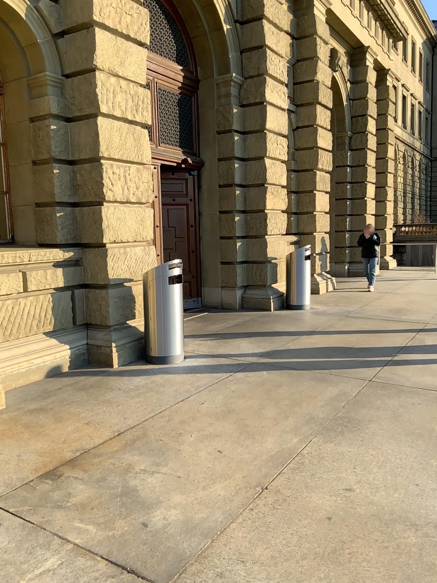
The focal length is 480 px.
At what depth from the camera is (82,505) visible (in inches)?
114

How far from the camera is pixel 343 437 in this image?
3771 mm

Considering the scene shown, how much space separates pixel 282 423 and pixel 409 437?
1.00m

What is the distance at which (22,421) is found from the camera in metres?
4.17

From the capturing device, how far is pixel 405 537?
2.57 metres

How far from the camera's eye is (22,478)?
3.20 meters

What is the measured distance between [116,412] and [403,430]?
2466 millimetres

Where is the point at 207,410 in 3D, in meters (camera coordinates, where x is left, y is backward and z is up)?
(0.10, -4.41, -1.14)

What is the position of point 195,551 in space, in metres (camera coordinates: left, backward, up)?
(0.11, -2.50, -1.37)

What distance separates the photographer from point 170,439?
381cm

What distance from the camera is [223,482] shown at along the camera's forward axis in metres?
3.14

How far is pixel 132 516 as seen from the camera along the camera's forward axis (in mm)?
2789

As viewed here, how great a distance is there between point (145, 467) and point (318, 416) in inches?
63.3

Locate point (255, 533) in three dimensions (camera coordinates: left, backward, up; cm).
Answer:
(-20, -263, -135)

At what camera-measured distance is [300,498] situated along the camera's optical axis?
294 centimetres
